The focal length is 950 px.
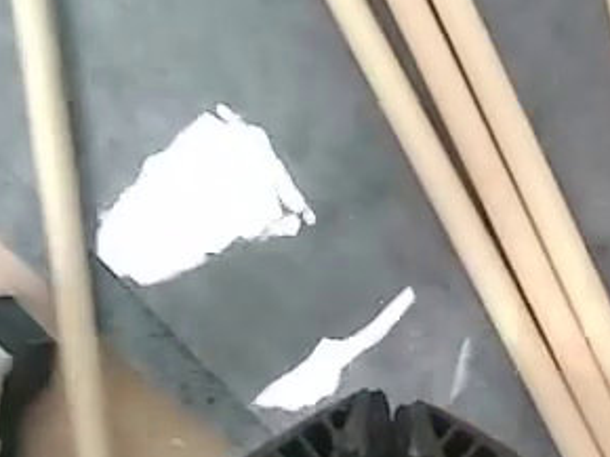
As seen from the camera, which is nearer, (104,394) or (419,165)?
(419,165)

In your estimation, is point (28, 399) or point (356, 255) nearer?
point (356, 255)

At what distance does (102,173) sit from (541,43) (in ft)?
0.257

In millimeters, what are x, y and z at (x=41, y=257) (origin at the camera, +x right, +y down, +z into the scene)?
(-46, 5, 179)

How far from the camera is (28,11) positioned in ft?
0.577

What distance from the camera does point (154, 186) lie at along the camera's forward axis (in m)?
0.168

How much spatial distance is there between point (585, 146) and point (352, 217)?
0.039 metres

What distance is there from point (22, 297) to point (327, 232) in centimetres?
6.0

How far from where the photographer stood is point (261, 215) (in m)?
0.161

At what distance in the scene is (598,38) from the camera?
0.141m

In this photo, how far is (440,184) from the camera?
14.8cm

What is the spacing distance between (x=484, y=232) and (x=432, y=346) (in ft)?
0.066

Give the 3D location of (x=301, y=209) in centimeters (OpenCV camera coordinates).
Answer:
(0.0, -0.3, 15.8)

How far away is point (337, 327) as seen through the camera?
0.511 ft

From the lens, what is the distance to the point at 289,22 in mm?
159

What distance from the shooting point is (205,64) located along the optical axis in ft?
0.540

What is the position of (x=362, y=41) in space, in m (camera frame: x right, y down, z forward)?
(0.009, -0.030, 0.153)

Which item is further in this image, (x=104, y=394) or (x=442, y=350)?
(x=104, y=394)

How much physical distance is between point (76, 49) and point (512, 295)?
0.284ft

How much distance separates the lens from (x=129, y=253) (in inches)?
6.71

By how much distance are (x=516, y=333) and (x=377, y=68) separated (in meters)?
0.047
